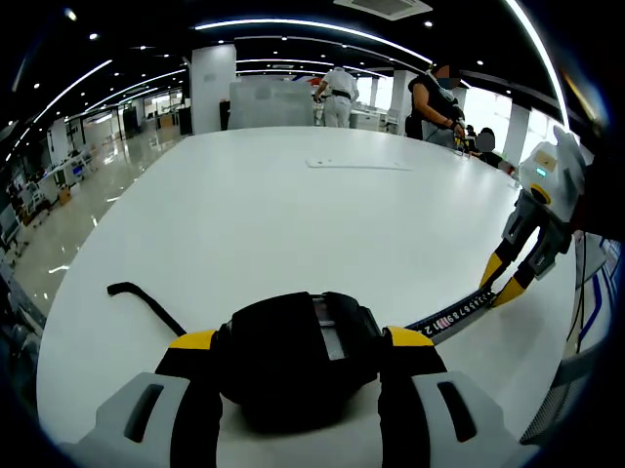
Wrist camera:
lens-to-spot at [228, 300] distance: 17.6 centimetres
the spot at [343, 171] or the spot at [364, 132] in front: the spot at [343, 171]
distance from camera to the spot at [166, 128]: 362.1 centimetres
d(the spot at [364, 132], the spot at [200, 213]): 103.7 centimetres
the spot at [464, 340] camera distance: 14.3 centimetres
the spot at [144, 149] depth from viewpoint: 305.8 centimetres
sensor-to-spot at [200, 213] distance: 28.6 centimetres
